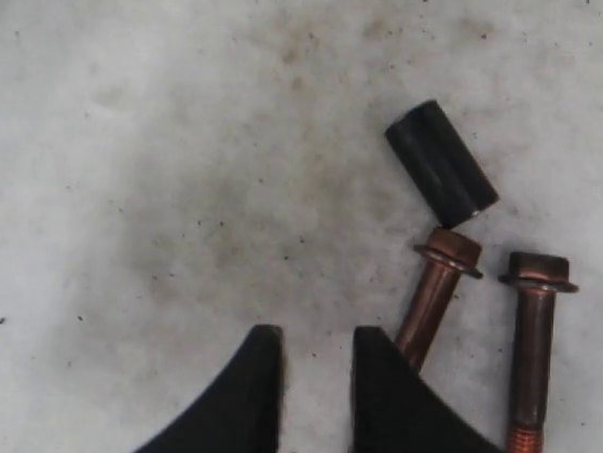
Could you tell me how far apart the black sleeve near x=442, y=163 and pixel x=377, y=147 really are, in millimeters? Format: JSON
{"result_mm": 24}
Depth to the black sleeve near x=442, y=163, please. In millimeters, please. Format: JSON
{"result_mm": 149}
Depth reading at pixel x=377, y=147, in millimeters? Format: JSON
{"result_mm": 165}
what depth is pixel x=598, y=219 at
In millimeters, please. Format: JSON
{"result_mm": 160}
Please give distance of pixel x=192, y=177 from pixel x=124, y=393. In millimeters, please. Format: JSON
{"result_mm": 68}
How far from the camera would you say pixel x=192, y=177 is, in millimeters? Format: JSON
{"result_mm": 167}
